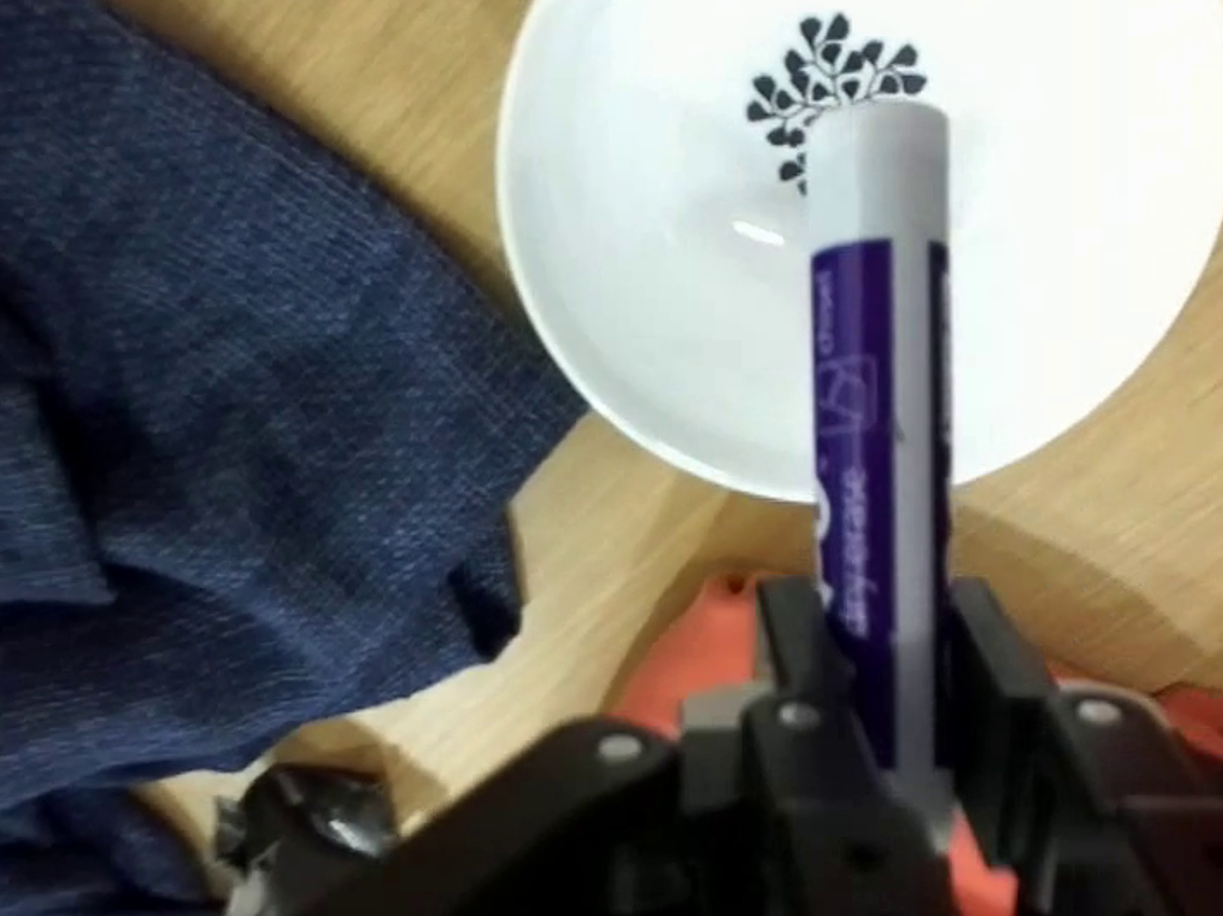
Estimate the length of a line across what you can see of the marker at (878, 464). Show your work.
True size ≈ 1.6 cm
Edge pixels: (814, 465), (949, 464)
Size in the image = √((949 - 814)² + (465 - 464)²) = 135 px
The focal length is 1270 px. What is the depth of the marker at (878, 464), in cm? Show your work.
Distance from the camera = focal length · true size / size in the image = 1270 · 1.6 / 135 = 15.1 cm
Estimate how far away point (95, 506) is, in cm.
34.8
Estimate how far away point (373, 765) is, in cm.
43.5
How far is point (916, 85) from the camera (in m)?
0.30
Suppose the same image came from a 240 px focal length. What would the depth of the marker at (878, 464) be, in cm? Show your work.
Distance from the camera = focal length · true size / size in the image = 240 · 1.6 / 135 = 2.8 cm
